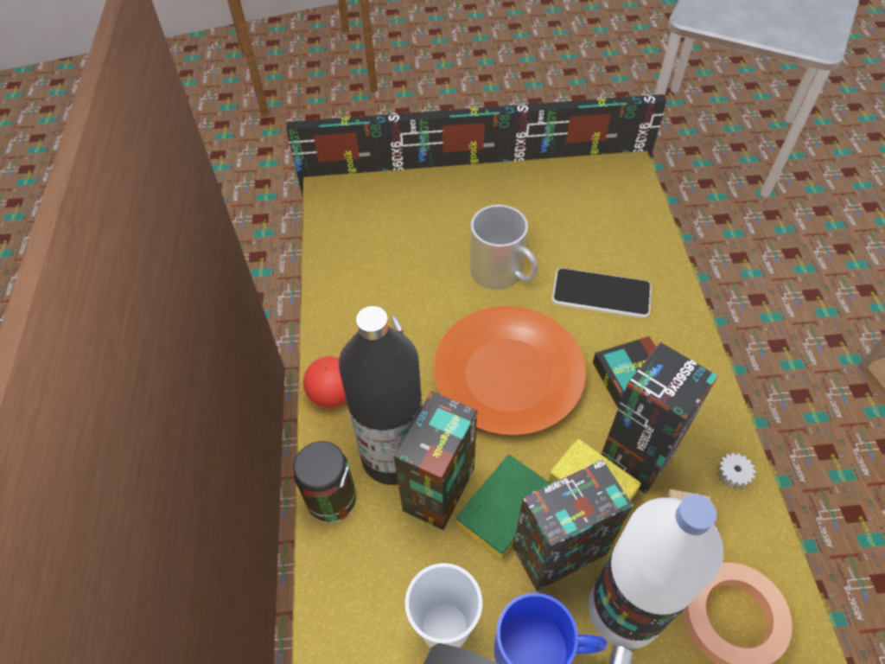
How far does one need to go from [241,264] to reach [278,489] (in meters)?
0.521

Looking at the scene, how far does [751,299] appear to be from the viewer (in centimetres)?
192.7

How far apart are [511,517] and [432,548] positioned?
0.106m

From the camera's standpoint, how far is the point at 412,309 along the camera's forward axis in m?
1.114

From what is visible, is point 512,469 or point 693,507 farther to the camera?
point 512,469

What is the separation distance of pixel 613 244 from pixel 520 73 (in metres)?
1.534

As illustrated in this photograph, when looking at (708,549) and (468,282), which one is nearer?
(708,549)

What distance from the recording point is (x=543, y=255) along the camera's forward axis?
1.174 meters

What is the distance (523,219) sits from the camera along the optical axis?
108.3cm

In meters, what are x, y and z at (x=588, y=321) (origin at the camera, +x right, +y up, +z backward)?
(0.223, 0.017, -1.095)

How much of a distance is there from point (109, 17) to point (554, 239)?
2.337 feet

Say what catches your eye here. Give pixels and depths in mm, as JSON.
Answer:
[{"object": "bottle", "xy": [380, 391], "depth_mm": 753}]

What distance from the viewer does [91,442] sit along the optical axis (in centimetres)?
71.5

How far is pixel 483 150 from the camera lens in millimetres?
1279

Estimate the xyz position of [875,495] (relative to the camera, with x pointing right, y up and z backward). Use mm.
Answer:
(970, -367, -1603)

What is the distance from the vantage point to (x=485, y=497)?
0.908 metres

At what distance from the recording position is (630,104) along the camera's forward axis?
1227 mm

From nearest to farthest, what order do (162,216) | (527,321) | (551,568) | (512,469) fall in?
(551,568) → (512,469) → (162,216) → (527,321)
